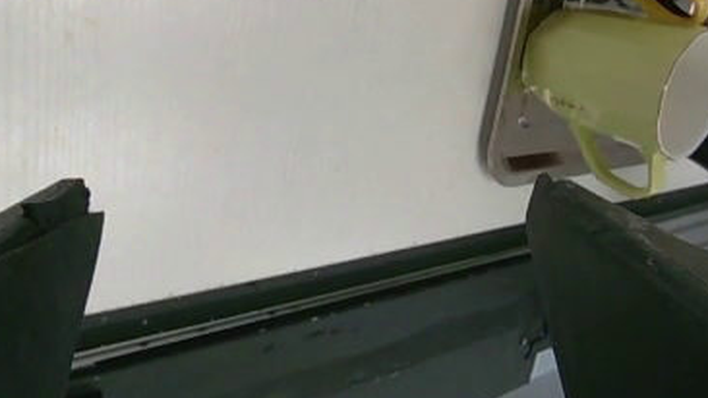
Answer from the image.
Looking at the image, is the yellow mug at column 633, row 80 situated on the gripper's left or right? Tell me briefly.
Right, as far as I can tell.
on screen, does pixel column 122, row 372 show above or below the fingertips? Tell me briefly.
In the picture, pixel column 122, row 372 is below the fingertips.
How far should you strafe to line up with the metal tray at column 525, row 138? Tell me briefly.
It comes to 0.15 m to the right.
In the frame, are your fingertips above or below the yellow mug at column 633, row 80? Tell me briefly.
In the frame, the fingertips are below the yellow mug at column 633, row 80.
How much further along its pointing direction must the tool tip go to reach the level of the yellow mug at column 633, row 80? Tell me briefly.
Close to 0.21 m.
